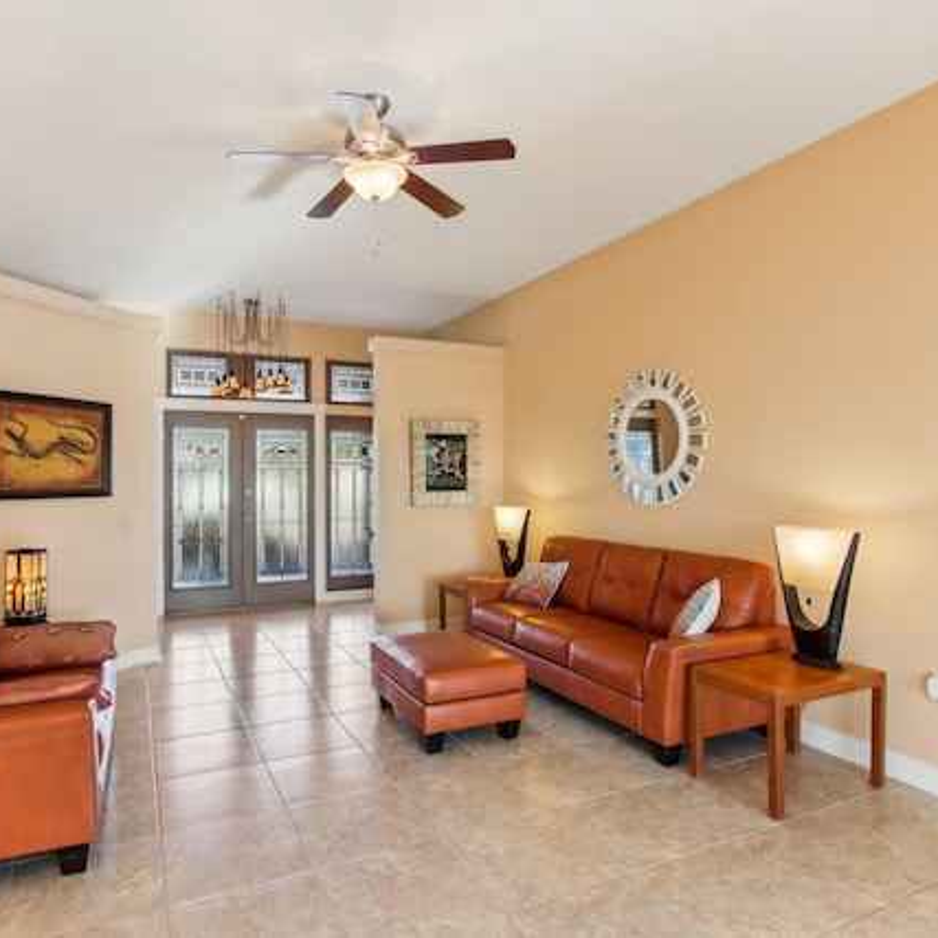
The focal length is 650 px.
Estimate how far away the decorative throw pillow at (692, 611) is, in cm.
353.3
